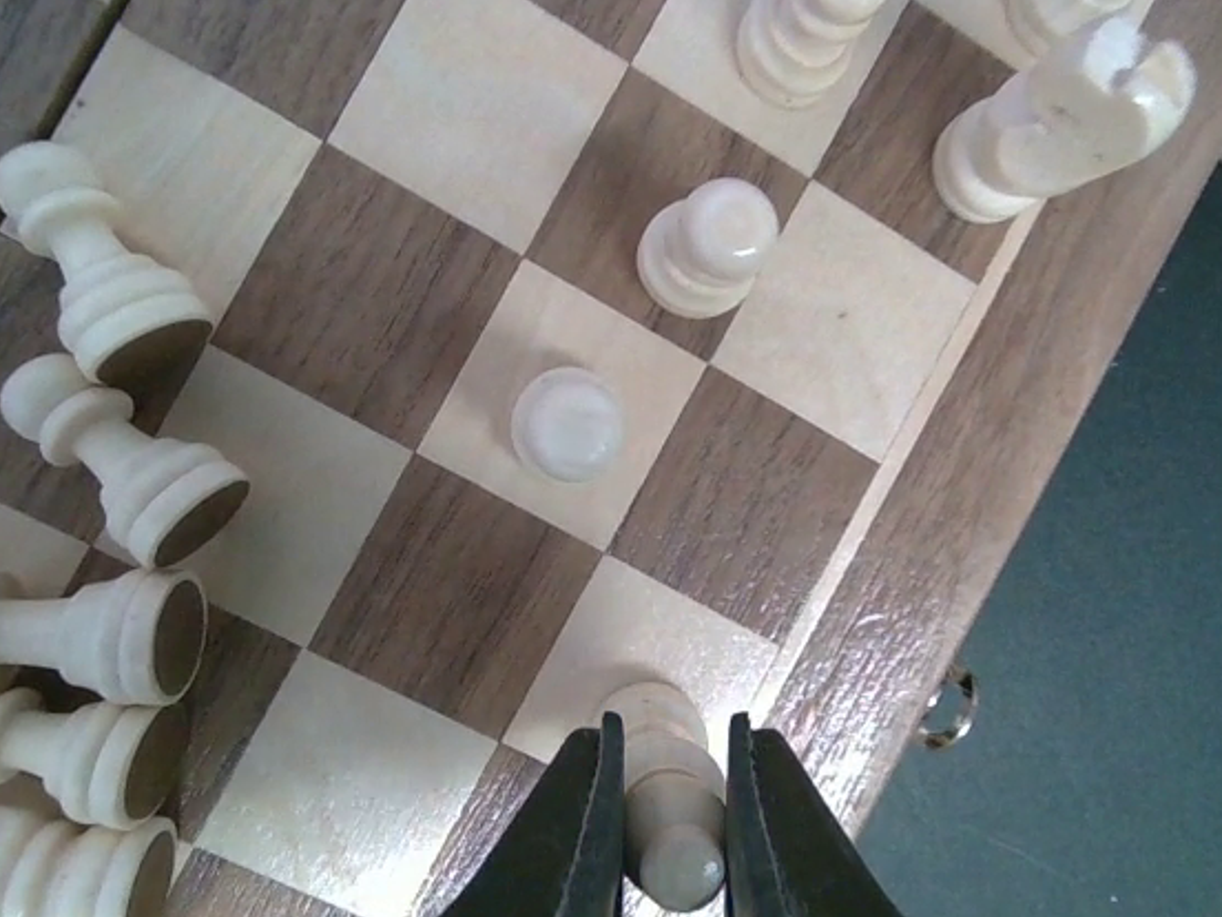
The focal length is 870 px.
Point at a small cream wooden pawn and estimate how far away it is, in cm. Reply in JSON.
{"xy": [171, 492], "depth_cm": 10.1}
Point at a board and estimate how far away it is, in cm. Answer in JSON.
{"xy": [401, 149], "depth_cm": 11.5}
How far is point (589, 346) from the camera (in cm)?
12.1
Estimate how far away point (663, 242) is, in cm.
11.1
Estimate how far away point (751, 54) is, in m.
0.118
